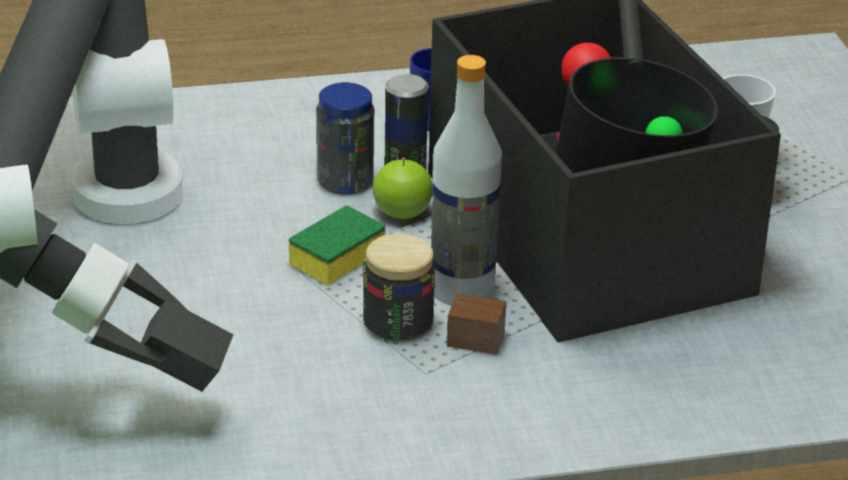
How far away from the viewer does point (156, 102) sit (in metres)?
2.503

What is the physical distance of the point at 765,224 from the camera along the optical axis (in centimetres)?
242.4

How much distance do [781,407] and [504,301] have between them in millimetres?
326

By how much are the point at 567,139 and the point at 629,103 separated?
0.135 m

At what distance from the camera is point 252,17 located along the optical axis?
480.9 centimetres

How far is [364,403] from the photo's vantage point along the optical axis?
7.544 ft

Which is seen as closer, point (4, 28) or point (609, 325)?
point (609, 325)

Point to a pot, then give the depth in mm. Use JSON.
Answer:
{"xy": [630, 106], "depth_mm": 2496}

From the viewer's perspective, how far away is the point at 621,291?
239.3 centimetres

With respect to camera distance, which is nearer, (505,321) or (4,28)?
(505,321)

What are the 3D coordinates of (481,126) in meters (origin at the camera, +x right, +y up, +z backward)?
(0.063, 0.125, -2.338)

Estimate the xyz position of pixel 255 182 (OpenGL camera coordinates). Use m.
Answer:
(-0.210, 0.072, -2.658)

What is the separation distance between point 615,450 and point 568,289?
20.7 centimetres

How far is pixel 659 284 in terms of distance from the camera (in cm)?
241.0

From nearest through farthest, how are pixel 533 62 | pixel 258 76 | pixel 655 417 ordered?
pixel 655 417
pixel 533 62
pixel 258 76

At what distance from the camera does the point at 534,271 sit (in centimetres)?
241.9

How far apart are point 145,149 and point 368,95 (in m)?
0.278

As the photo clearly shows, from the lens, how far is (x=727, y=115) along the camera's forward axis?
245.1 cm
